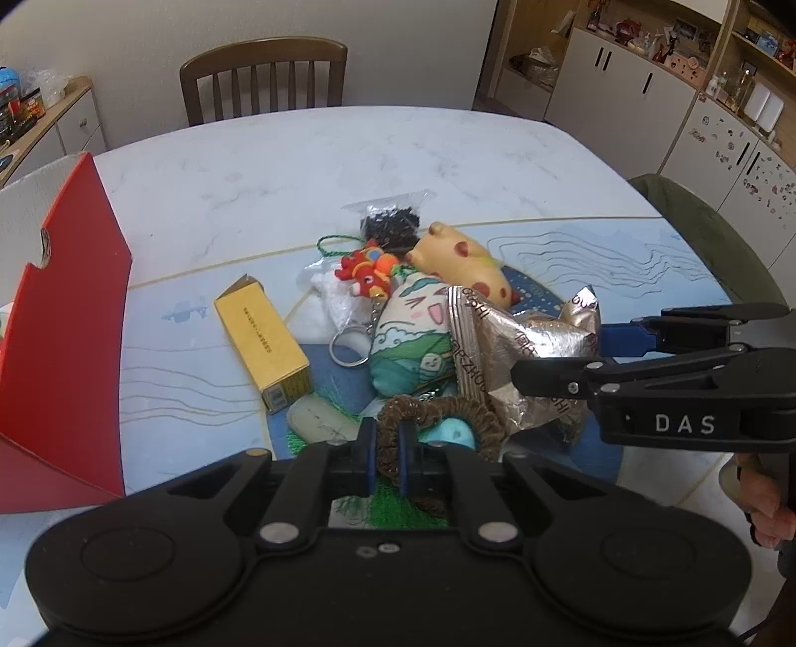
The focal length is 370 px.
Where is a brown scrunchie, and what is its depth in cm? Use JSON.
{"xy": [438, 416], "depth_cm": 16.8}
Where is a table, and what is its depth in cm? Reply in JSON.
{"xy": [299, 155], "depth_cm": 36.2}
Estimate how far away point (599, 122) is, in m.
1.724
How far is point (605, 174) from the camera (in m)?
0.459
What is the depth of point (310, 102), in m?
0.876
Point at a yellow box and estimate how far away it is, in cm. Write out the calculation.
Position in the image: (261, 336)
Endpoints: (238, 355), (288, 329)
Span in pixels = √((288 - 238)² + (355 - 329)²) = 56 px
Real span ≈ 3.0 cm
Depth = focal length × real span / span in pixels = 370 × 3.0 / 56 = 19.8 cm
